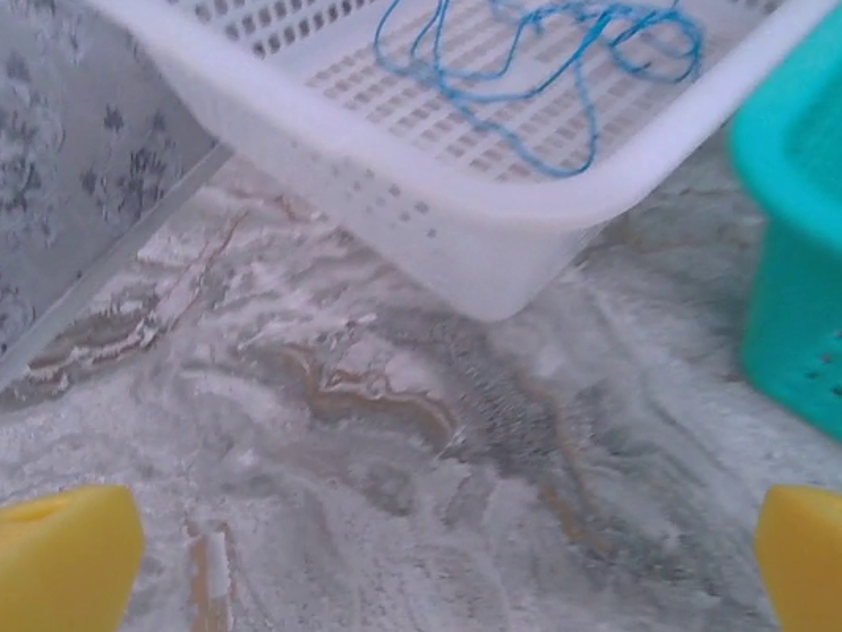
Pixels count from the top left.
Input: How far is the white basket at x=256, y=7 displaced vertically from the end effector's aim, in the end effector frame, in cm? Leave out the unit. Count up as positive.
Output: 6.6
Input: Is the white basket right of the gripper or left of it?
Output: left
Input: Along the line the hand is pointing, how far ahead of the fingertips does the white basket lie, in cm? Leave out the unit.
Output: 27.7
